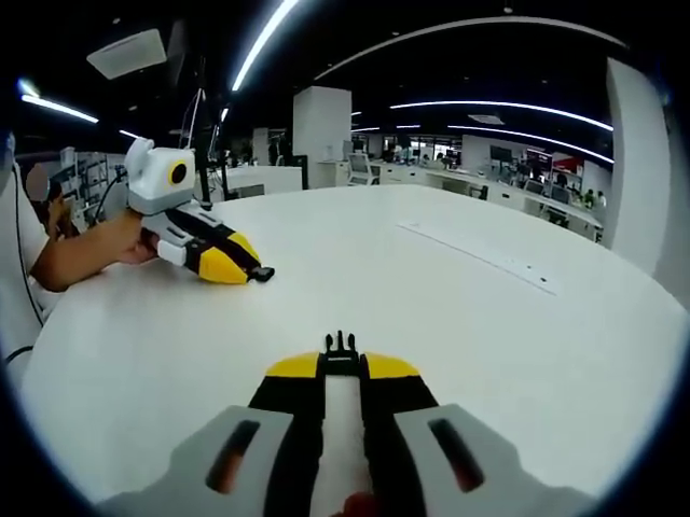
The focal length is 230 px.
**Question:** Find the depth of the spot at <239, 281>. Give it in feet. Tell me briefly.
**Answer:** 0.7 feet.

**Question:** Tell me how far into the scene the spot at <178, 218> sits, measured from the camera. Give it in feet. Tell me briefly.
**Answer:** Looks like 0.7 feet.

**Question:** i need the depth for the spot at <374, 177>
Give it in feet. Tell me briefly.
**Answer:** Looks like 10.1 feet.

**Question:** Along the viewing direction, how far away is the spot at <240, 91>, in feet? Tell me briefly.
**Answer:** About 12.3 feet from the camera.

